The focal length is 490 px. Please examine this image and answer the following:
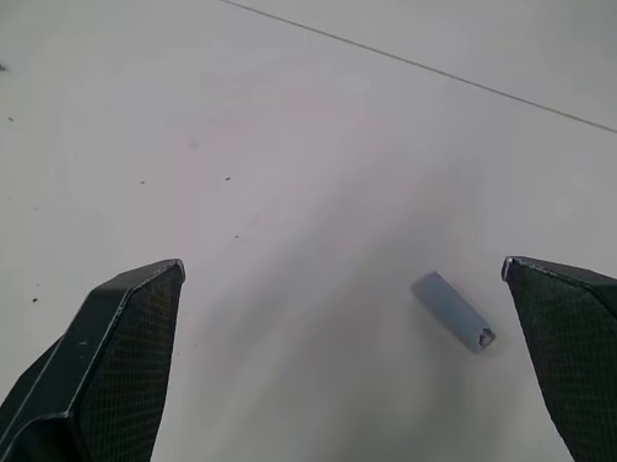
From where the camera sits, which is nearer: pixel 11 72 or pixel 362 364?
pixel 362 364

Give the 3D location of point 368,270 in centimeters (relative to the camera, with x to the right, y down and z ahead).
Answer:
(2.3, 1.5, 18.9)

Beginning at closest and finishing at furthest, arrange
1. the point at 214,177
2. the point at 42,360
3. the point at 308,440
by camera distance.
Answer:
the point at 42,360 < the point at 308,440 < the point at 214,177

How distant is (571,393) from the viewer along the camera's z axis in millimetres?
83

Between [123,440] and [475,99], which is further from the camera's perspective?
[475,99]

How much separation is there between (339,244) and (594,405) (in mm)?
125

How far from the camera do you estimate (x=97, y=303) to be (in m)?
0.071

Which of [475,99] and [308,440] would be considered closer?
[308,440]

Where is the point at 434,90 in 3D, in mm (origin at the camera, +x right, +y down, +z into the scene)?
(61, -69, 244)

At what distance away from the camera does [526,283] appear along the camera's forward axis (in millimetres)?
98

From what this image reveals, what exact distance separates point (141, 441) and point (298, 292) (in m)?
0.112

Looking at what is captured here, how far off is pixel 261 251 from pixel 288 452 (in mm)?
77

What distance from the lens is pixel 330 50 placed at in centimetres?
25.9

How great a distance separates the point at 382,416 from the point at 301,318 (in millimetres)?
43

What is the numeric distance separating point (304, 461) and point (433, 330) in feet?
0.210

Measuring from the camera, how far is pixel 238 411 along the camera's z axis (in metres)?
0.150

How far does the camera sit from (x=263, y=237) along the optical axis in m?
0.195

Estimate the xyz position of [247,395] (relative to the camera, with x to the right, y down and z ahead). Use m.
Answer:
(-0.020, 0.053, 0.154)

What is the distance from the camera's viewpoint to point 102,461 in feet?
0.197

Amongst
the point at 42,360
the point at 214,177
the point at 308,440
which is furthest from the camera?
the point at 214,177

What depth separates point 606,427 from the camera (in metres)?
0.073

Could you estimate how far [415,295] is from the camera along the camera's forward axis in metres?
0.182

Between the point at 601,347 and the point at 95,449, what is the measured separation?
0.074m
